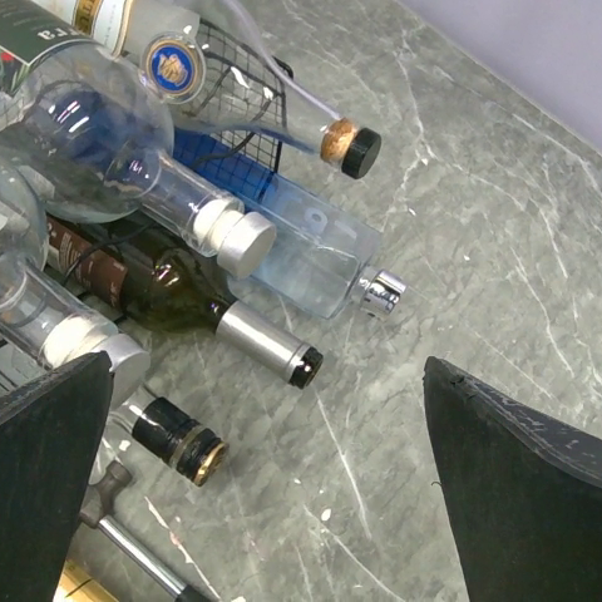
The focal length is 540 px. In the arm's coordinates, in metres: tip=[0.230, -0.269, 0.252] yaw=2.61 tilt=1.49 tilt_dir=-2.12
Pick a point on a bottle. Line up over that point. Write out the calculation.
Bottle: pixel (21, 80)
Spot straight below the gripper: (212, 540)
Offset right in the picture ~ -0.116 m
Offset up in the picture ~ 0.160 m
Picture right, in the arm's axes = (cos(yaw), sin(yaw)) = (cos(2.61), sin(2.61)) = (-0.862, 0.507)
Picture up, in the arm's axes = (-sin(yaw), cos(yaw)) = (-0.507, -0.862)
Move = offset right * picture right + offset up * picture up = -0.116 * (-0.862, 0.507) + 0.160 * (-0.507, -0.862) = (0.019, -0.197) m
Target = tip + move = (0.230, -0.269) + (0.019, -0.197) = (0.249, -0.466) m
Distance to move = sqrt(0.019**2 + (-0.197)**2) = 0.198 m
Lined up to begin with (within 0.02 m)? 0.198 >= 0.02, so no
